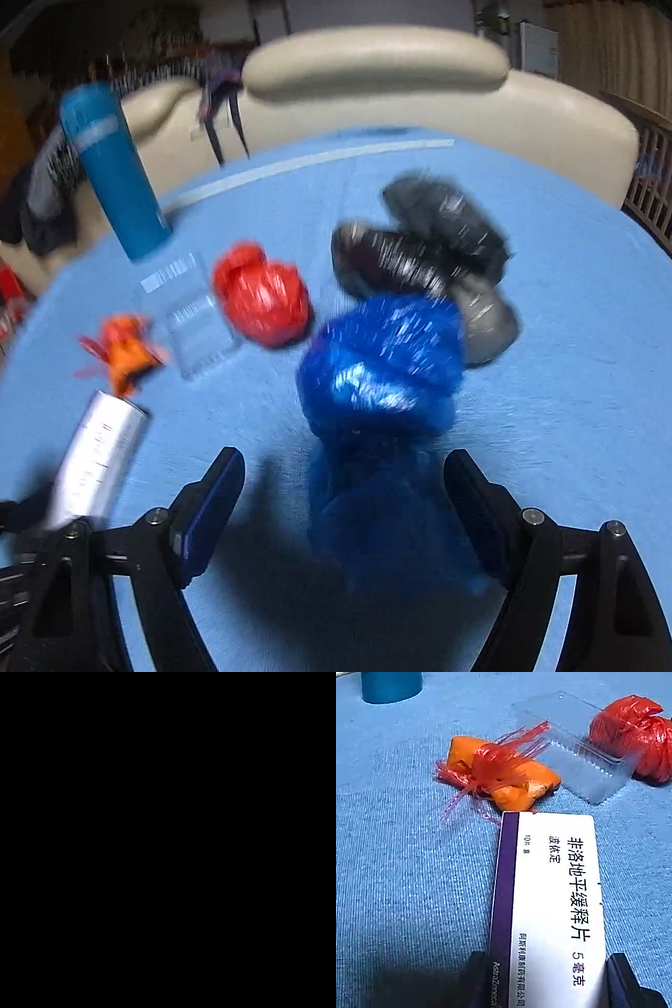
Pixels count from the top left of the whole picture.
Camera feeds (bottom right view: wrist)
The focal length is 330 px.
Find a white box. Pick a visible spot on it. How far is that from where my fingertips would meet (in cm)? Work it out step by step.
Where the fingertips would meet: pixel (544, 963), depth ≈ 13.1 cm
White box: pixel (551, 906), depth ≈ 13.0 cm
Ahead = object depth − fingertip depth = 13.0 − 13.1 = -0.1 cm
Right of the fingertips ≈ 0.3 cm
Down from the fingertips ≈ -2.3 cm
Total distance = √(ahead² + right² + down²) = √((-0.1)² + 0.3² + (-2.3)²) = 2.3 cm
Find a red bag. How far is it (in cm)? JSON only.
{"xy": [645, 738], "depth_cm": 20.2}
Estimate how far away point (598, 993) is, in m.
0.108
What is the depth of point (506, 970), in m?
0.113
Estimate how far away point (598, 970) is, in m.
0.113
